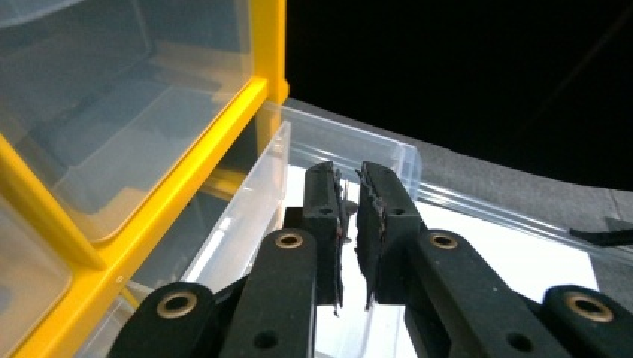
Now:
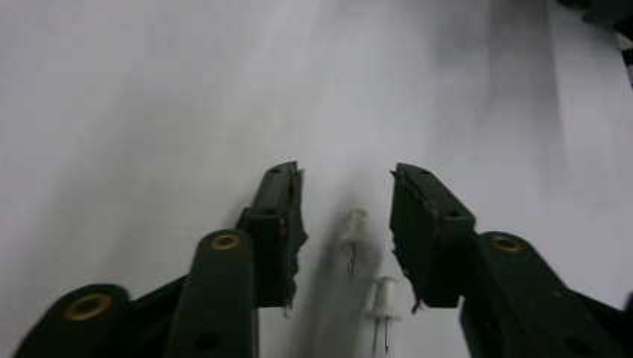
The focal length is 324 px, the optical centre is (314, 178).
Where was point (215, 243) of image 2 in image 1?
on the gripper
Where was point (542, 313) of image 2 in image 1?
on the gripper
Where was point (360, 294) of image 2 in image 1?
out of view
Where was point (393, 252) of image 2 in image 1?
on the gripper
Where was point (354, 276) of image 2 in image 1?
out of view
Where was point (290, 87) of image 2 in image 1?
out of view
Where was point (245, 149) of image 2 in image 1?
out of view
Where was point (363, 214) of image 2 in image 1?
out of view
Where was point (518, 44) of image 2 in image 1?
out of view
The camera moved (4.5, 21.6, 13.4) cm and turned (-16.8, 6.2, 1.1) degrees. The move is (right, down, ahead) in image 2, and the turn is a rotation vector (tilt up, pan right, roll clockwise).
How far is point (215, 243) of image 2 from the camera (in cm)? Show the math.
Same point in image 1: it moves with the camera, so can't triangulate
Depth by eye ≈ 6.8 cm
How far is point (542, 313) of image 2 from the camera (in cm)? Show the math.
Same point in image 1: it moves with the camera, so can't triangulate
Depth by eye ≈ 5.0 cm
